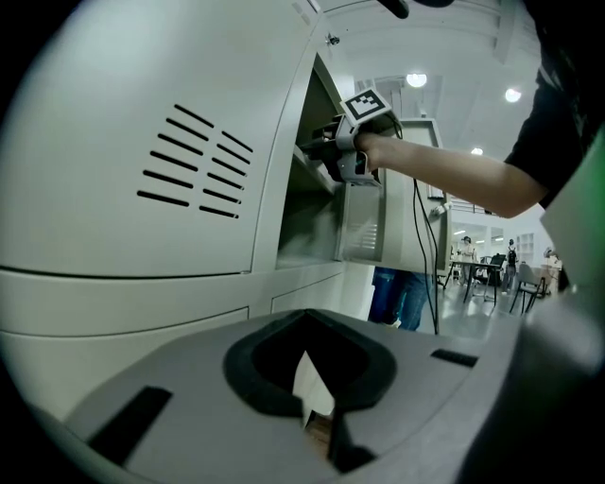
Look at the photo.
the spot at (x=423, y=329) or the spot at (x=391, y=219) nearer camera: the spot at (x=391, y=219)
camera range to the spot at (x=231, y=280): 9.9 cm
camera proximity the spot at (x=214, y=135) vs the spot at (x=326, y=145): the spot at (x=214, y=135)
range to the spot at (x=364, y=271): 40.3 cm
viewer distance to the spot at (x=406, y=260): 27.6 cm
